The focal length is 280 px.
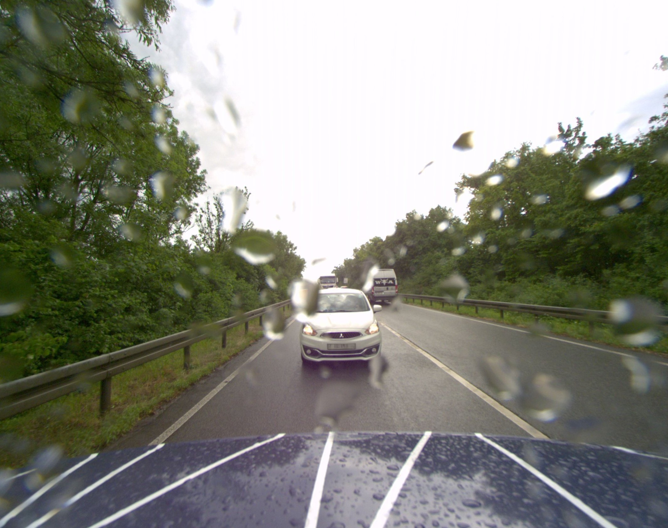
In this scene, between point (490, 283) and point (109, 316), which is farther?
point (490, 283)

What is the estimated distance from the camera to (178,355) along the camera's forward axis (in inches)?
194

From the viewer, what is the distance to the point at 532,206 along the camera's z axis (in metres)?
17.5

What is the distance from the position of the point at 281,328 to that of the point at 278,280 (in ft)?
56.7

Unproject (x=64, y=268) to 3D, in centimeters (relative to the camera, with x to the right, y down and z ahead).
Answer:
(-666, 13, 702)

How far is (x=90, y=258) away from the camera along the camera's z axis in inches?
375

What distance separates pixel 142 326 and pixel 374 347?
20.3 feet

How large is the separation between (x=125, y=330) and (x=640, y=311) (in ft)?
49.1

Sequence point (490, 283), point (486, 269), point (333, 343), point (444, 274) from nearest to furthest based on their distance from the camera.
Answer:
point (333, 343) → point (490, 283) → point (486, 269) → point (444, 274)

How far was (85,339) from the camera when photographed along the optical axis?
18.6 ft

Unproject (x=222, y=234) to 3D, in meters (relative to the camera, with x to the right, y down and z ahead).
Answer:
(-9.27, -2.35, 23.81)

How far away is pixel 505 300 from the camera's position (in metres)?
14.7

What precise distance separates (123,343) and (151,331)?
3.80ft

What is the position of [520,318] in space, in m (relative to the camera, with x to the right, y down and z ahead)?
(7.95, 2.35, 12.03)

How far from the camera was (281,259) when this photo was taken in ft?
122

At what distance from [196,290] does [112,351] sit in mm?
5433

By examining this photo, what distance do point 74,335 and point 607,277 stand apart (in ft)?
53.8

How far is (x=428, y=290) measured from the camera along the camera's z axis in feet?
81.7

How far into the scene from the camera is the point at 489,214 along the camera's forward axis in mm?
19753

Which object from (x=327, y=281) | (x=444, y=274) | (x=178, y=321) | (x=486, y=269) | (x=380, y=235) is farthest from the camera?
(x=380, y=235)

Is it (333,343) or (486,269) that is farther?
(486,269)

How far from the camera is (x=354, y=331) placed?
569cm

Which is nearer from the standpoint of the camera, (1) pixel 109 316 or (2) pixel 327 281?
(1) pixel 109 316
